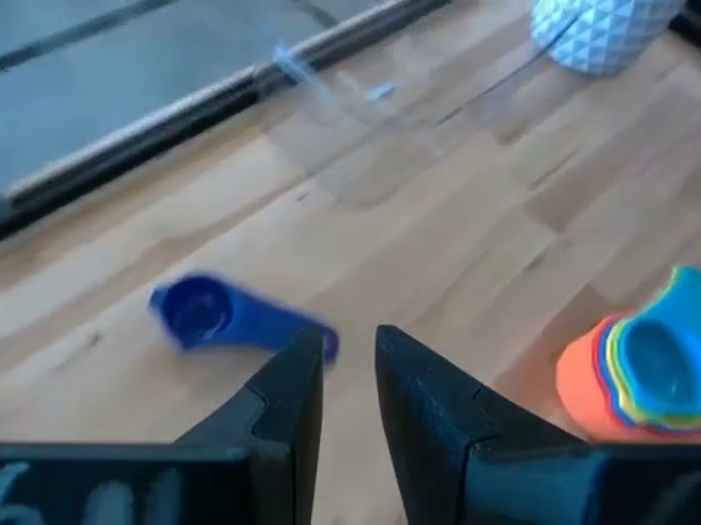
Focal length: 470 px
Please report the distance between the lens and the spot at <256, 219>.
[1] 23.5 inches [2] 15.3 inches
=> [2]
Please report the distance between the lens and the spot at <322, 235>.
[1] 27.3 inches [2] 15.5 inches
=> [2]
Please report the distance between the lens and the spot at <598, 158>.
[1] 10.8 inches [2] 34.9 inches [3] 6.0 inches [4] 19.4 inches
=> [4]
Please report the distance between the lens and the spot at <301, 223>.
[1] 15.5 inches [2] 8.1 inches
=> [1]
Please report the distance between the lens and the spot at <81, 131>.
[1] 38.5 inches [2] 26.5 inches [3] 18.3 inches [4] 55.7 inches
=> [4]
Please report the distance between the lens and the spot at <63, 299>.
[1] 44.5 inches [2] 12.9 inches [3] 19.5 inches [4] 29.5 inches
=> [2]
